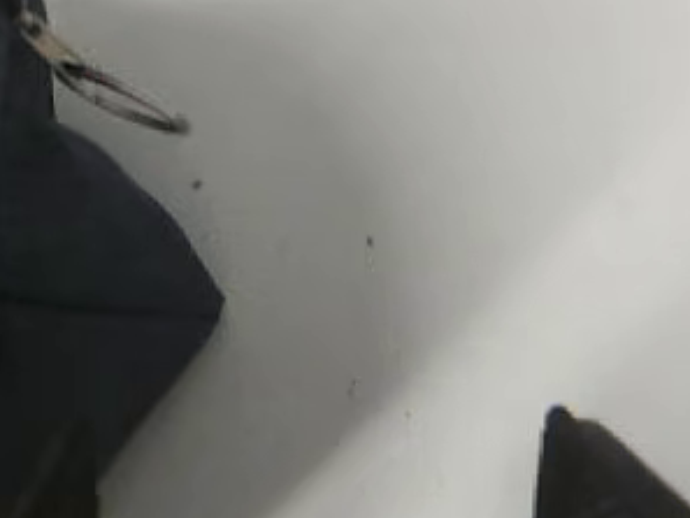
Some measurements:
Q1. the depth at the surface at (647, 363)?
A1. 25 centimetres.

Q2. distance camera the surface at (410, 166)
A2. 28 centimetres.

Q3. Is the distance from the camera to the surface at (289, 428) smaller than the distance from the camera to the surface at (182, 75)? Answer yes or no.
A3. Yes.

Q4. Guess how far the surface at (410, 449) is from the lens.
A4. 25 centimetres.

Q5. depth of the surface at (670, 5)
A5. 28 centimetres.

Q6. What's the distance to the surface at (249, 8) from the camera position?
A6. 32 centimetres.

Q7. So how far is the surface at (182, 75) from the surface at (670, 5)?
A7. 13 centimetres.

